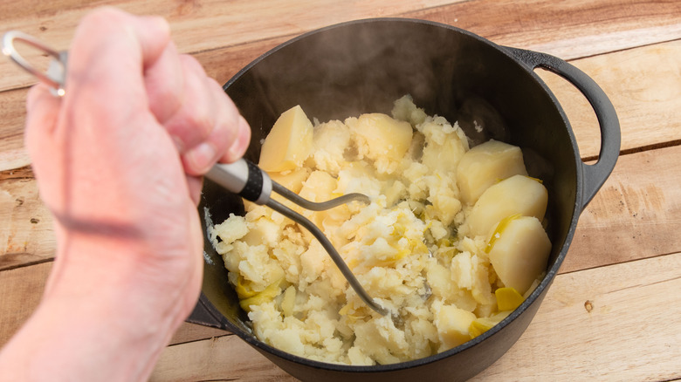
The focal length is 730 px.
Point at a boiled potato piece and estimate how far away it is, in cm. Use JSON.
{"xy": [507, 203], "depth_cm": 47.9}
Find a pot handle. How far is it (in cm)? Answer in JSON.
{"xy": [601, 113], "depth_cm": 45.0}
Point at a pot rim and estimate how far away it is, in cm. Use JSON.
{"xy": [507, 318], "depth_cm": 38.9}
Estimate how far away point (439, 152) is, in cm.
53.3
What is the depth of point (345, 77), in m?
0.549
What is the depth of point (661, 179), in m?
0.533
